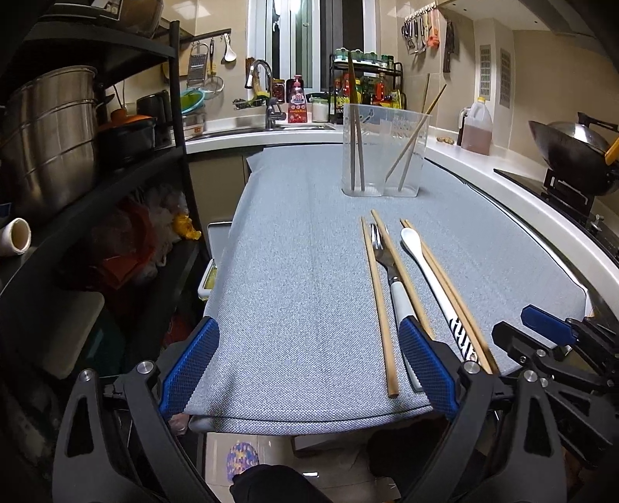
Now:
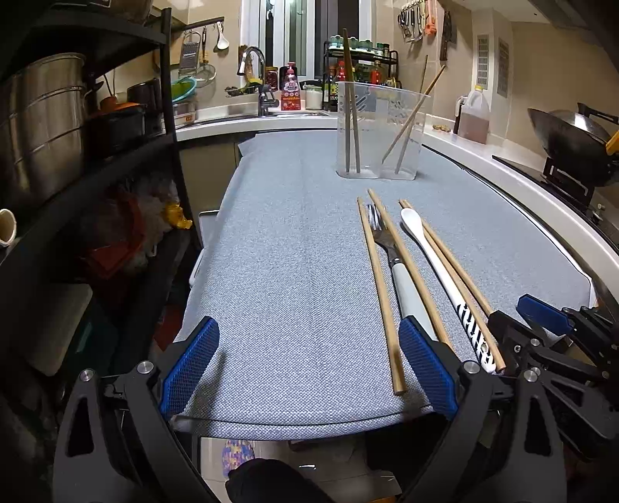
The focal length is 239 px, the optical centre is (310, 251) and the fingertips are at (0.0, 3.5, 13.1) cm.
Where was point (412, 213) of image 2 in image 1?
[412, 233]
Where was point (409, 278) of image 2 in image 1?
[405, 295]
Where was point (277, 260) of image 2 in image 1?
[287, 278]
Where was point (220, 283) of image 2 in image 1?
[236, 299]
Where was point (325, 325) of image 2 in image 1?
[330, 337]
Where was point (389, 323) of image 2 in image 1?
[386, 336]
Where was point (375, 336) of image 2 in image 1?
[374, 347]
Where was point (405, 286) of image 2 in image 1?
[401, 303]
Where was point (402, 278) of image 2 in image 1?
[399, 295]
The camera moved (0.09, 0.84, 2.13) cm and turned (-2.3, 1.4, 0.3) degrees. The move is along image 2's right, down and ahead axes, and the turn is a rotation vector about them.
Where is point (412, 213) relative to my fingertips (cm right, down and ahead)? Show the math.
Match in image 1: (412, 233)
Lens distortion: too large to triangulate
Estimated depth ≈ 24.1 cm
Right of the camera ≈ 11.1 cm
Down from the camera ≈ -4.2 cm
From the fingertips = (right, down, depth) - fingertips = (11.1, -4.2, 24.1) - (0.0, 3.5, 13.1) = (11.1, -7.7, 11.0) cm
If I closed now, would that point be between the fingertips? no
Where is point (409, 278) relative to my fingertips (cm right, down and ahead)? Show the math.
Match in image 1: (405, 295)
Lens distortion: too large to triangulate
Estimated depth ≈ 16.4 cm
Right of the camera ≈ 7.3 cm
Down from the camera ≈ 1.9 cm
From the fingertips = (right, down, depth) - fingertips = (7.3, 1.9, 16.4) - (0.0, 3.5, 13.1) = (7.3, -1.6, 3.3) cm
If I closed now, would that point be between the fingertips? no
